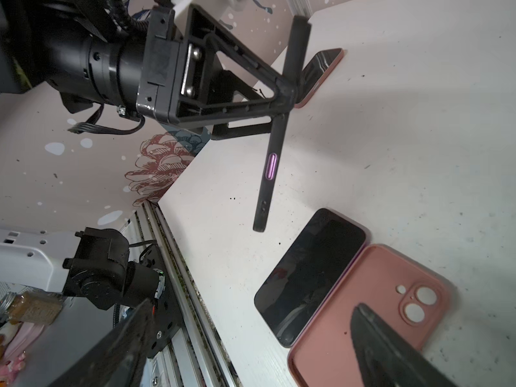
Tell me the coordinates of the black phone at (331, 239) in the camera's frame of reference, where the axes are x right, y down, z forward, in inches.
Answer:
(3.7, 2.2, 10.1)
